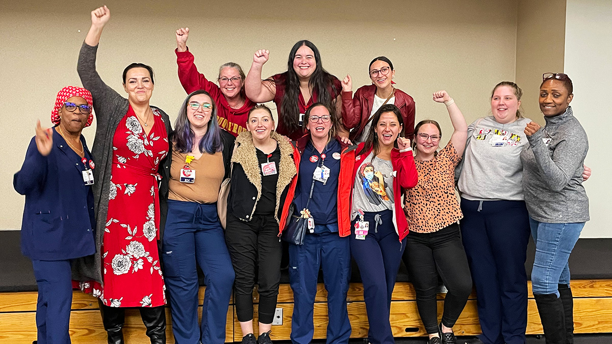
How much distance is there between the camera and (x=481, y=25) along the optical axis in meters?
5.50

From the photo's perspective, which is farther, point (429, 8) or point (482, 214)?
point (429, 8)

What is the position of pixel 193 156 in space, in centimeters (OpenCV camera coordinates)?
(-68, -10, 300)

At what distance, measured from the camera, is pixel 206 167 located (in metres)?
3.01

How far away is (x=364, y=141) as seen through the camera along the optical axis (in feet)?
10.6

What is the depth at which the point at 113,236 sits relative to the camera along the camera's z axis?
280cm

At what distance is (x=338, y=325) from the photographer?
3102 mm

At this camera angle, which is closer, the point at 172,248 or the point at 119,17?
the point at 172,248

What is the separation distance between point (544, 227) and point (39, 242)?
277 centimetres

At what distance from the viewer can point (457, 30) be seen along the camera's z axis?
5484mm

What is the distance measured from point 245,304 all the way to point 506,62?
13.7ft

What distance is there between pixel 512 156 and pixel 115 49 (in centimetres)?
407

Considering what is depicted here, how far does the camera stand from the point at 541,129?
2660 mm

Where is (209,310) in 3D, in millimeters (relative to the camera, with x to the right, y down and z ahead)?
(-583, 838, 2982)

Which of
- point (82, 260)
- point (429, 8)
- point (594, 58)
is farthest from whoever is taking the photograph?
point (429, 8)

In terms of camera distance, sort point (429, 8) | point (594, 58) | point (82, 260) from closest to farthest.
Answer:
point (82, 260), point (594, 58), point (429, 8)

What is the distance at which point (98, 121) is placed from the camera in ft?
9.19

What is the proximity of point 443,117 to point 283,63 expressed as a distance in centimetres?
190

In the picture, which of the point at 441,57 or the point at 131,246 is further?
the point at 441,57

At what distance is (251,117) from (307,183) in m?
0.54

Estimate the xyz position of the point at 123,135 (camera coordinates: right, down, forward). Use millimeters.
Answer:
(-1036, -206, 2795)

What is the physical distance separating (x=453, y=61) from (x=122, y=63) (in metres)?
3.60

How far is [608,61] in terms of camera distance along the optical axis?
440 cm
